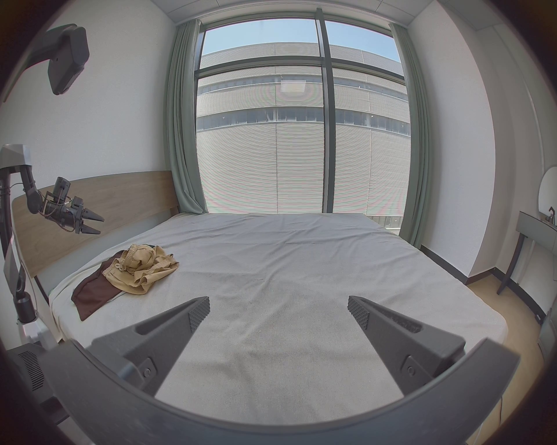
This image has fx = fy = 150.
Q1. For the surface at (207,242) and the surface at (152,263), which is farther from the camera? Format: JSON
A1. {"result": "surface at (207,242)"}

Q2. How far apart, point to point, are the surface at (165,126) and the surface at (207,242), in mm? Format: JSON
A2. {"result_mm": 1427}

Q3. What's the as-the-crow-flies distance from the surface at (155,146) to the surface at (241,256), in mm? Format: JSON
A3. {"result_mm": 1496}

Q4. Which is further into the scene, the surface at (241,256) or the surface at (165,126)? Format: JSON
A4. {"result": "surface at (165,126)"}

